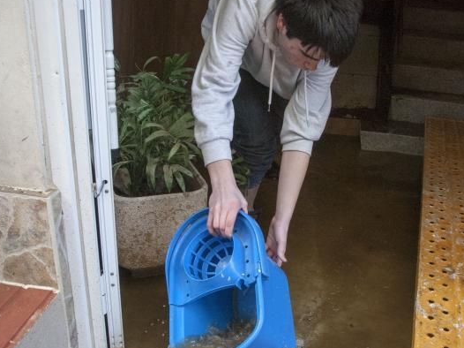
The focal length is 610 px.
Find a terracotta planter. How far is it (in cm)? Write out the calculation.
Location: (153, 226)
Endpoints: (119, 265), (201, 175)
Size in the image = sqrt((201 - 119)^2 + (265 - 175)^2) = 122 px
True size ≈ 41.7 cm
Depth = focal length * true size / size in the image = 610 * 41.7 / 122 = 208.5 cm
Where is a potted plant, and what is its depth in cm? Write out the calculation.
Location: (155, 163)
Endpoints: (146, 273), (166, 57)
Size in the image = sqrt((166 - 146)^2 + (273 - 57)^2) = 217 px
True size ≈ 76.3 cm
Depth = focal length * true size / size in the image = 610 * 76.3 / 217 = 214.5 cm
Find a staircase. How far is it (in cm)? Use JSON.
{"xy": [458, 85], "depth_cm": 405.1}
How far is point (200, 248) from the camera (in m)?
1.636
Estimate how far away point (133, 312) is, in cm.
202.3
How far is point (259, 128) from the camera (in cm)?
219.4
